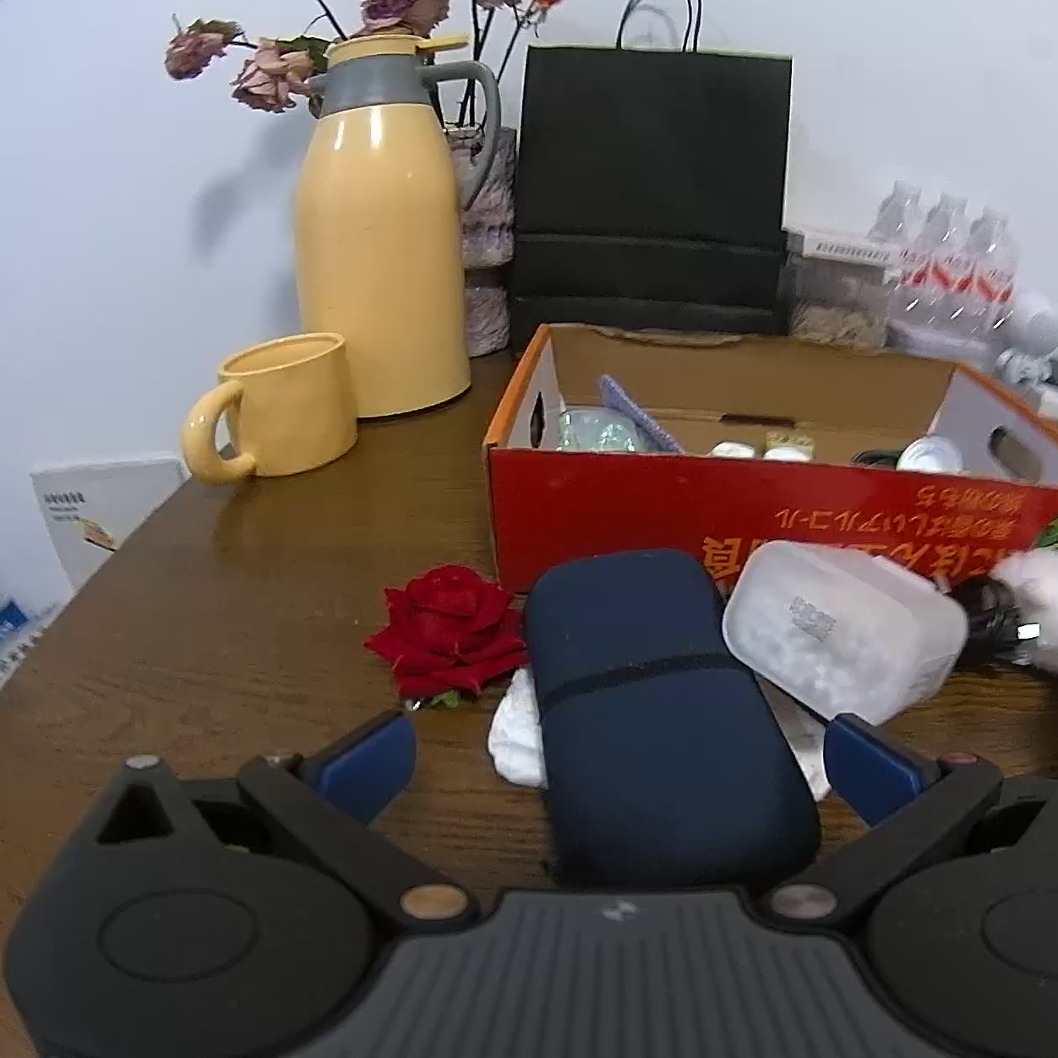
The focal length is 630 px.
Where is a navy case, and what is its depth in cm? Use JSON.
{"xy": [673, 777], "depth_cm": 16.3}
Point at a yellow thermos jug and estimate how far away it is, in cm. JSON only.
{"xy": [378, 198], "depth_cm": 36.9}
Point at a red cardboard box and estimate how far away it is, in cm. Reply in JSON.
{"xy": [557, 506], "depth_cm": 25.0}
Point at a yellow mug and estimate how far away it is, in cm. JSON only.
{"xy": [284, 395], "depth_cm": 34.9}
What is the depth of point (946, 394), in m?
0.447
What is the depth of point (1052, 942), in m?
0.044
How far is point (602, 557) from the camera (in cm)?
24.0
